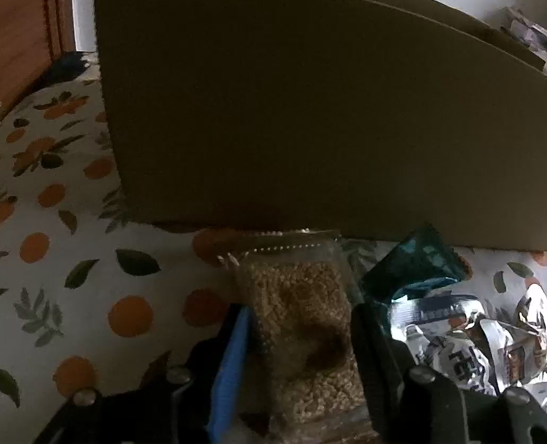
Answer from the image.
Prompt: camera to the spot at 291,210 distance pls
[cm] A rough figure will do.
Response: Around 16 cm.

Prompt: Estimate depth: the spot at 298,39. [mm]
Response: Around 94 mm.

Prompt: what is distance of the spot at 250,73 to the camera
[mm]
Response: Approximately 105 mm.

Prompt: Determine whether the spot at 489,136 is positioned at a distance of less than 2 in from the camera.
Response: no

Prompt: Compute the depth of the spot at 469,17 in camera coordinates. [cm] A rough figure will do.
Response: That's 26 cm.

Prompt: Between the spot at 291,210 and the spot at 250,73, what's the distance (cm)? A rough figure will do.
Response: Best guess: 7 cm.

